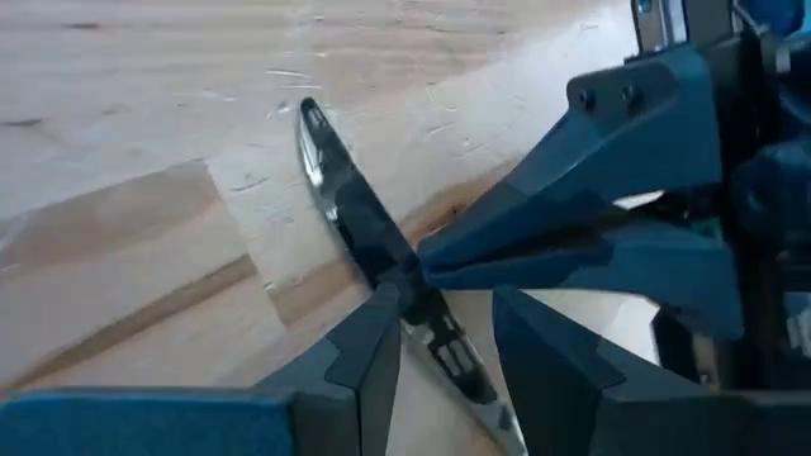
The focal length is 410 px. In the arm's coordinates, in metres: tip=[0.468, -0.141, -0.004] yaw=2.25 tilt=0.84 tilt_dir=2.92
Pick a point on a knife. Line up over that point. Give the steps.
Knife: pixel (382, 252)
Spot straight below the gripper: (444, 303)
Gap right in the picture ≈ -0.022 m
Gap up in the picture ≈ 0.013 m
Picture right, in the arm's axes = (cos(yaw), sin(yaw)) = (cos(2.25), sin(2.25)) = (-0.628, 0.778)
Picture up, in the arm's axes = (-sin(yaw), cos(yaw)) = (-0.778, -0.628)
Move = gap right × picture right + gap up × picture up = -0.022 × (-0.628, 0.778) + 0.013 × (-0.778, -0.628) = (0.004, -0.025) m
New position = tip + move = (0.468, -0.141) + (0.004, -0.025) = (0.472, -0.166) m
Distance to move = √(0.004² + (-0.025)²) = 0.025 m
Already lined up (within 0.02 m)? 0.025 ≥ 0.02, so no
